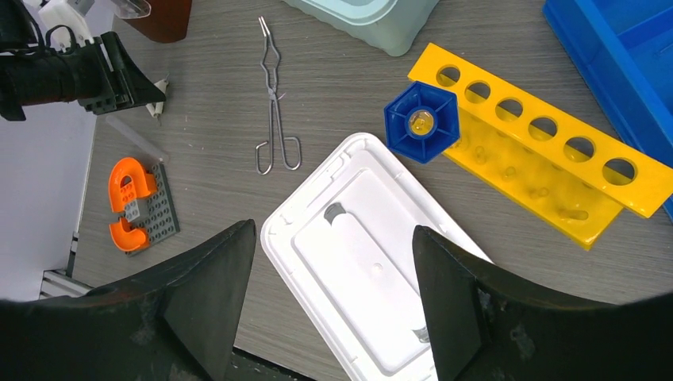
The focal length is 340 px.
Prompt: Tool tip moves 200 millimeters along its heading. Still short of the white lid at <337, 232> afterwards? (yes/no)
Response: no

